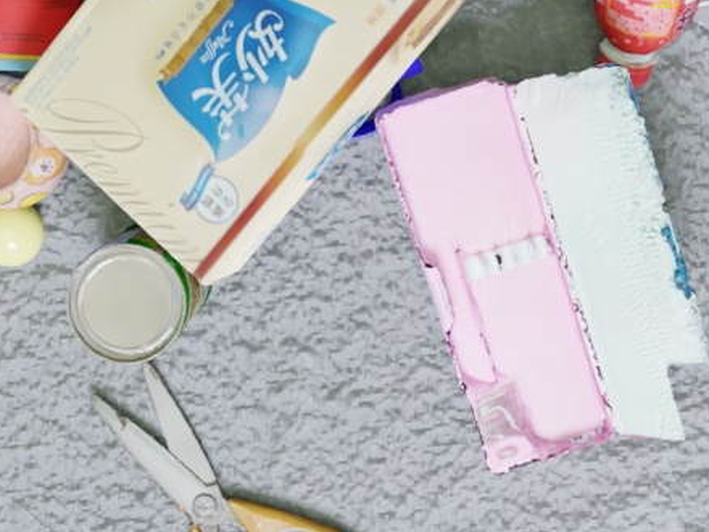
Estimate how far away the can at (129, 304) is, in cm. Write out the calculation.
Opposite edges: (169, 254), (87, 348)
Physical size ≈ 7.1 cm
Apparent size = √((169 - 87)² + (348 - 254)²) = 125 px
Focal length ≈ 1480 px
Distance from the camera = focal length · physical size / apparent size = 1480 · 7.1 / 125 = 84.1 cm
